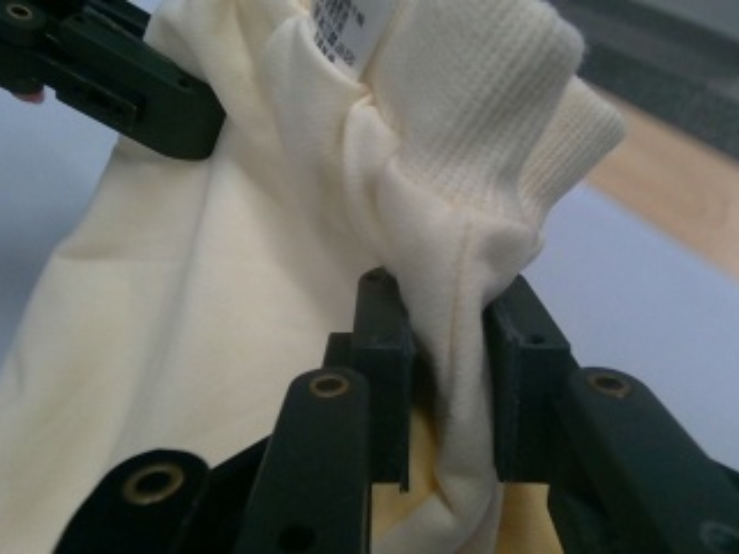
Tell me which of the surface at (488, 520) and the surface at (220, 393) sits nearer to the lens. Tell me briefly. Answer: The surface at (488, 520) is nearer the lens.
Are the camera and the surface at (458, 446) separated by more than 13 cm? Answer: no
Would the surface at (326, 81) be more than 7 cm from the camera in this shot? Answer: yes
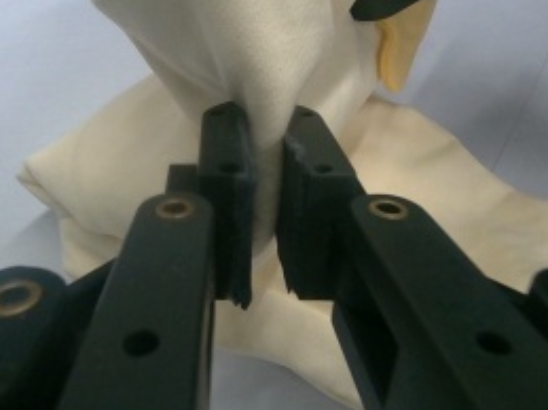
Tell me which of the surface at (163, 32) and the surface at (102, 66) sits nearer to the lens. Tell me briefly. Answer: The surface at (163, 32) is nearer the lens.
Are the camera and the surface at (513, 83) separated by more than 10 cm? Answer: yes
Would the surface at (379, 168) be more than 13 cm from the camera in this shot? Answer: yes
